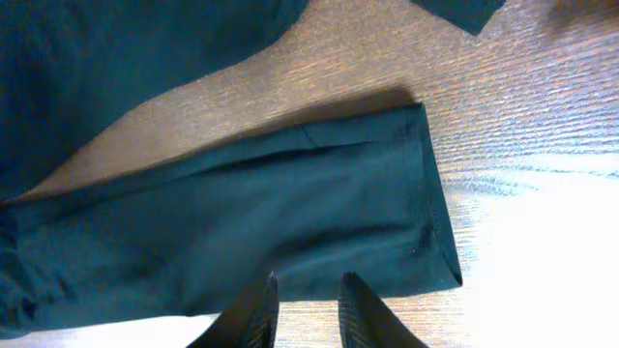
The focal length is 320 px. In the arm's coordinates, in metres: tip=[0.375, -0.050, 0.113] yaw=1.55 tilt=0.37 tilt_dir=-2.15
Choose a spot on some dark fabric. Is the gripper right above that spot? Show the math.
Dark fabric: at (308, 202)
Going straight down, the gripper lands at: (364, 187)
Error right in the picture ~ -0.038 m
Error up in the picture ~ -0.015 m
Picture right, in the arm's axes = (cos(yaw), sin(yaw)) = (cos(1.55), sin(1.55)) = (0.021, 1.000)
Picture up, in the arm's axes = (-sin(yaw), cos(yaw)) = (-1.000, 0.021)
Move = error right * picture right + error up * picture up = -0.038 * (0.021, 1.000) + (-0.015) * (-1.000, 0.021) = (0.014, -0.038) m
Goal = tip + move = (0.375, -0.050) + (0.014, -0.038) = (0.389, -0.088) m
Distance to move = sqrt(0.014**2 + (-0.038)**2) = 0.040 m
Lined up (within 0.02 m)? 0.040 >= 0.02, so no
